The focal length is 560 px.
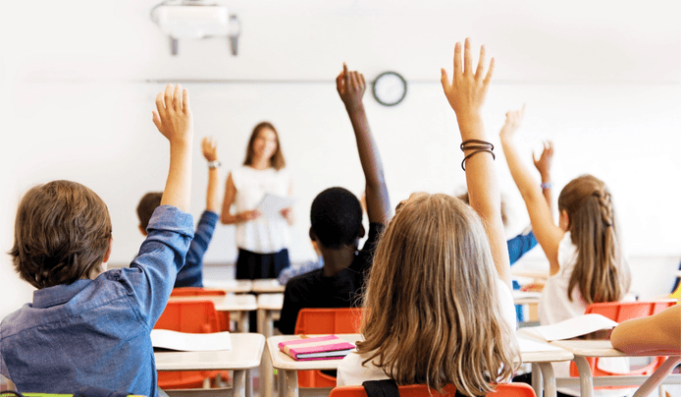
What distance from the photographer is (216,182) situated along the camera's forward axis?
279cm

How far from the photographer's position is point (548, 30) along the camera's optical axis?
205 inches

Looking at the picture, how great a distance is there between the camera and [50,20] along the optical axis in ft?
16.2

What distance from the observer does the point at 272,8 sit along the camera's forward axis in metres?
4.90

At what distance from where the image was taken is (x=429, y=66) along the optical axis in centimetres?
513

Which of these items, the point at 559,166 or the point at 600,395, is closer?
the point at 600,395

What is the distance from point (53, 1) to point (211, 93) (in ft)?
5.32

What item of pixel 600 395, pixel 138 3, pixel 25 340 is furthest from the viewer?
pixel 138 3

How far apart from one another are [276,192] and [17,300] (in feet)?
8.50

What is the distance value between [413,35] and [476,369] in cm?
455

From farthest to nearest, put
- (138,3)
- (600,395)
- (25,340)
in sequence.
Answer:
1. (138,3)
2. (600,395)
3. (25,340)

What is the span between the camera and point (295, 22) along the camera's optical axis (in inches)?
198

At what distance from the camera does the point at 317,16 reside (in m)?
5.04

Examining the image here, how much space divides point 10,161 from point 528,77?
4.73 meters

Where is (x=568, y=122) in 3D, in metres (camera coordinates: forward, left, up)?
(5.16, -2.11, 0.70)

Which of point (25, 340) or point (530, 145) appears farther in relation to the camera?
point (530, 145)

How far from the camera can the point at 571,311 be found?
7.07 feet

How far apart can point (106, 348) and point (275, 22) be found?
4.28 meters

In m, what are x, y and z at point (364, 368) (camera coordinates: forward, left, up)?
(1.07, -0.05, -0.33)

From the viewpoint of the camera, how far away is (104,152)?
4.88 metres

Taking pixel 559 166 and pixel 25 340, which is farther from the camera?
pixel 559 166

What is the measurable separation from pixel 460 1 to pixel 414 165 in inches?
59.0

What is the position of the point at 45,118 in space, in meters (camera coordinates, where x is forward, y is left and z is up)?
(4.87, 2.58, 0.70)
